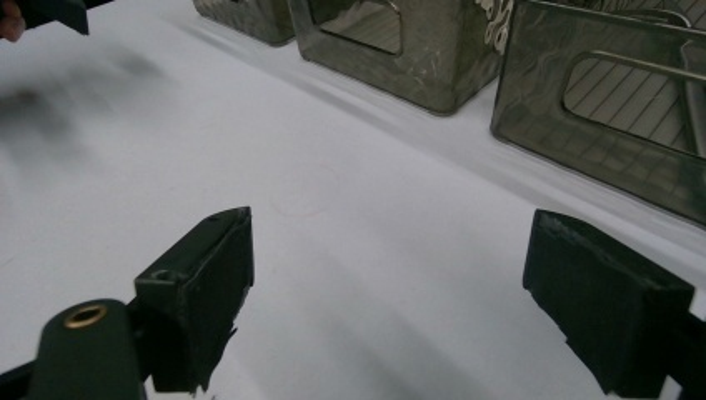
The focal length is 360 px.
> How do the spot at pixel x=312, y=99 and the spot at pixel x=553, y=154 compare, which is closer to the camera?
A. the spot at pixel x=553, y=154
B. the spot at pixel x=312, y=99
A
> Straight-line distance, the spot at pixel x=658, y=277 to the spot at pixel x=312, y=99?
A. 226 millimetres
B. 328 millimetres
A
> Find the distance between the spot at pixel x=553, y=154 and the spot at pixel x=650, y=345.
A. 71 millimetres
B. 290 millimetres
C. 35 millimetres
D. 143 millimetres
D
